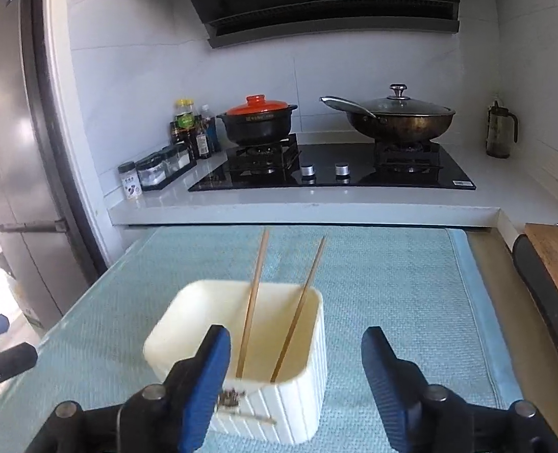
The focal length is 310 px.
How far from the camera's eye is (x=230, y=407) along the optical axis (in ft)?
0.810

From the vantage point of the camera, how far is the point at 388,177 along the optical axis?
73.0 cm

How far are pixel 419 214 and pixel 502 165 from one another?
464 millimetres

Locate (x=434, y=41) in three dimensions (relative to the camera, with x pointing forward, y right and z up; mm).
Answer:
(861, 529, 663)

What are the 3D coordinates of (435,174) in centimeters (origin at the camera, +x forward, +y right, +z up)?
(72.3, 39.6, 14.0)

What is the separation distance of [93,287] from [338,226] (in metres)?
0.549

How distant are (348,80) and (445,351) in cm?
96.8

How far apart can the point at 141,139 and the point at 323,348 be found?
942 mm

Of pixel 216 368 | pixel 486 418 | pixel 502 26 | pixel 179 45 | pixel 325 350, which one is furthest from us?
pixel 179 45

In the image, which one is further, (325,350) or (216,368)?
(325,350)

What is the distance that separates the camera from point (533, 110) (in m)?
0.637

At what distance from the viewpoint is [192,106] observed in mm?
1168

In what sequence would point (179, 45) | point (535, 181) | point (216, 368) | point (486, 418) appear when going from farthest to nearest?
1. point (179, 45)
2. point (535, 181)
3. point (216, 368)
4. point (486, 418)

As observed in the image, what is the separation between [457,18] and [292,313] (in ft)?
3.400

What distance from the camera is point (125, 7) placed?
2.535ft

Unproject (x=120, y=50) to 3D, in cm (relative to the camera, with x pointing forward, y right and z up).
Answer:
(80.3, -51.6, 57.6)

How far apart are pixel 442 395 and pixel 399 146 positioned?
2.659ft

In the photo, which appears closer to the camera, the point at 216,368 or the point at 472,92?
the point at 216,368

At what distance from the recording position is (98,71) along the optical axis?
735 mm

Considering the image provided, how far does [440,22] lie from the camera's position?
75.7 cm

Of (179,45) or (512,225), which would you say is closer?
(512,225)

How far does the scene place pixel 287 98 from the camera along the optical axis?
111.1 cm

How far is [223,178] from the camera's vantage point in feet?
2.895
